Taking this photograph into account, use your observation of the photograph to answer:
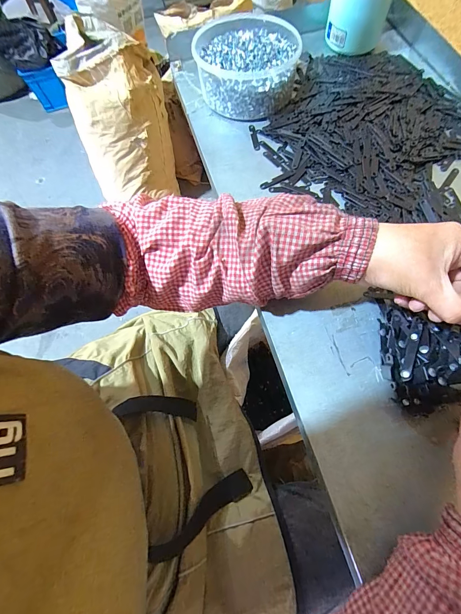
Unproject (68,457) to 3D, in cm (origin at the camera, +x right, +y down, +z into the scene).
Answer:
(-11.5, 10.8, 23.1)

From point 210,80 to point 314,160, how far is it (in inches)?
7.23

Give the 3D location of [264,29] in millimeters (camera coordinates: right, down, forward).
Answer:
(51, -411, 437)

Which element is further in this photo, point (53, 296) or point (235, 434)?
point (235, 434)

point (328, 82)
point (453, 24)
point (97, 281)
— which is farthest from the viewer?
point (453, 24)

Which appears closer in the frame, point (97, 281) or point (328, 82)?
point (97, 281)

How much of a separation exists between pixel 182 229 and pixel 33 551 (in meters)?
0.239

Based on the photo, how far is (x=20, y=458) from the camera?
197mm

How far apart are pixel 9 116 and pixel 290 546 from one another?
2395mm

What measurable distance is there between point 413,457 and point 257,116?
1.525 feet

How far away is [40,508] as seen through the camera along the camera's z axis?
202 mm

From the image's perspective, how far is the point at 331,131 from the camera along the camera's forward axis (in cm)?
40.6

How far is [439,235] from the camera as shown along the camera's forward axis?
0.227 metres

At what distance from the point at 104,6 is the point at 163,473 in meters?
1.488

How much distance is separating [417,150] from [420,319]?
0.803 ft

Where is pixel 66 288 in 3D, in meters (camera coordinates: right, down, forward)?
(-0.124, -0.015, 0.242)

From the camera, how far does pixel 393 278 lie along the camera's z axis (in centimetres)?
23.6

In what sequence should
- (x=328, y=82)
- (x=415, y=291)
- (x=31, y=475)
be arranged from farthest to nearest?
1. (x=328, y=82)
2. (x=415, y=291)
3. (x=31, y=475)

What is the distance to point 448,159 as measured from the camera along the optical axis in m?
0.383

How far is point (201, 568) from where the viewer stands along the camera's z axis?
0.381 meters

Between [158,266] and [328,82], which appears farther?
[328,82]

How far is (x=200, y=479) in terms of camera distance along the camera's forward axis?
1.470 ft

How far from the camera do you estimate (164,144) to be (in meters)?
1.161
